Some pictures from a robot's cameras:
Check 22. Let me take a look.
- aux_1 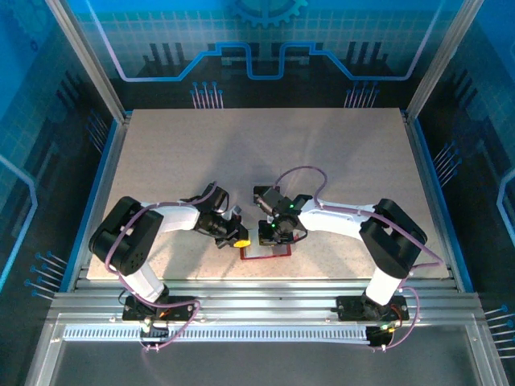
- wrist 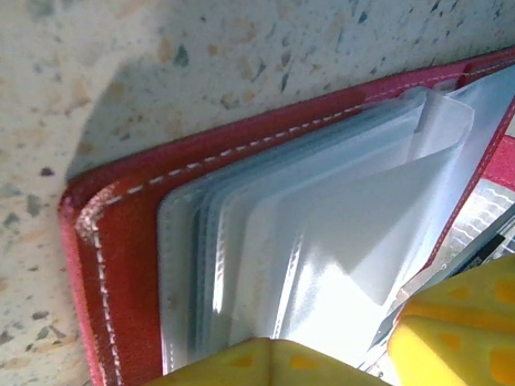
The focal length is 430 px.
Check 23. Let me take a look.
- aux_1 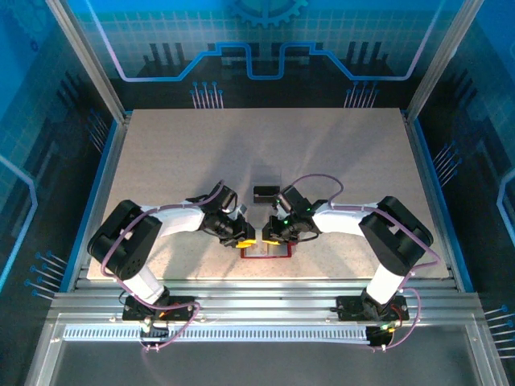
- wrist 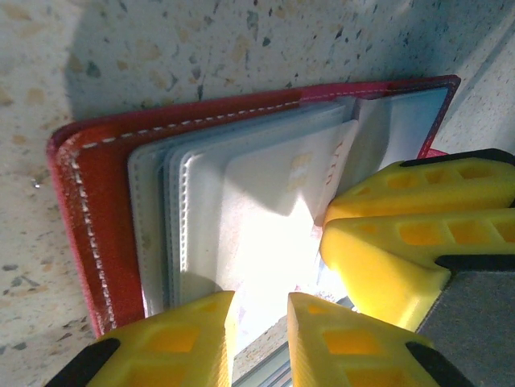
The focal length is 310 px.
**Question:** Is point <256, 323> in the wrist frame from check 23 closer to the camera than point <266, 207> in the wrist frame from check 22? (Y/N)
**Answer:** N

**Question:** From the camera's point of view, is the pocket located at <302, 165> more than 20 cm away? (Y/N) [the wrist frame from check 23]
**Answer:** N

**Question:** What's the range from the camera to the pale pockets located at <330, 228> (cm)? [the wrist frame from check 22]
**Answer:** 9.6 cm

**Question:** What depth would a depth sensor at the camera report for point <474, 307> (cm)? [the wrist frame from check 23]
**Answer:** 7.7 cm

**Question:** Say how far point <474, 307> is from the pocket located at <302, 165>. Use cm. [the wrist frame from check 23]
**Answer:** 5.6 cm

